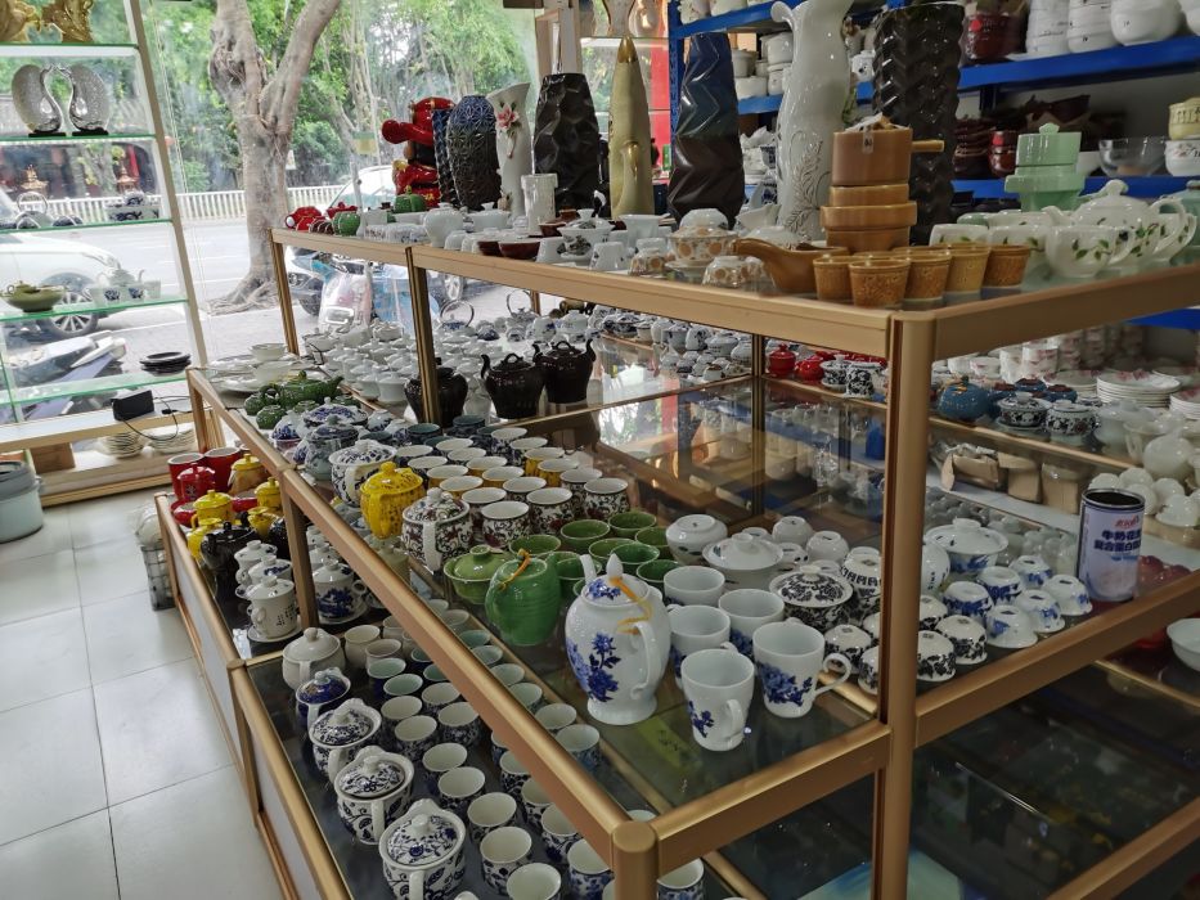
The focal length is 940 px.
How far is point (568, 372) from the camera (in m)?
2.198
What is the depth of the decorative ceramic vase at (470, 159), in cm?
259.7
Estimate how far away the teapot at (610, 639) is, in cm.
97.3
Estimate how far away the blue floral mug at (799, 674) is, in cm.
98.2
